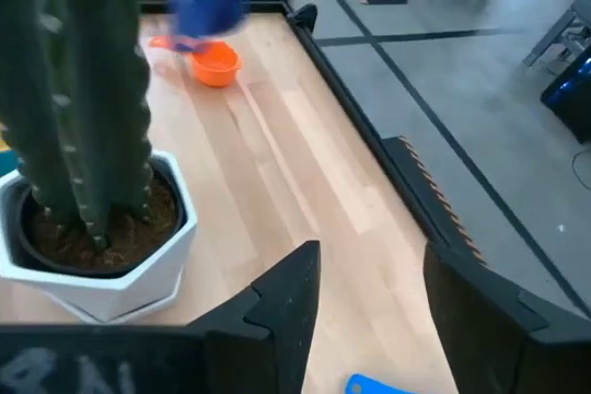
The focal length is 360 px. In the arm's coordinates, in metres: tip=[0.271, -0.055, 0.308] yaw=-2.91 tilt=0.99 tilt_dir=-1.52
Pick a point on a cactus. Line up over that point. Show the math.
Cactus: at (67, 60)
Spot straight below the gripper: (262, 384)
Error right in the picture ≈ -0.115 m
Error up in the picture ≈ 0.071 m
Picture right, in the arm's axes = (cos(yaw), sin(yaw)) = (cos(-2.91), sin(-2.91)) = (-0.973, -0.230)
Picture up, in the arm's axes = (-sin(yaw), cos(yaw)) = (0.230, -0.973)
Move = error right × picture right + error up × picture up = -0.115 × (-0.973, -0.230) + 0.071 × (0.230, -0.973) = (0.128, -0.043) m
Target = tip + move = (0.271, -0.055) + (0.128, -0.043) = (0.399, -0.098) m
Distance to move = √(0.128² + (-0.043)²) = 0.135 m
Lined up before moving (within 0.02 m)? 0.135 ≥ 0.02, so no
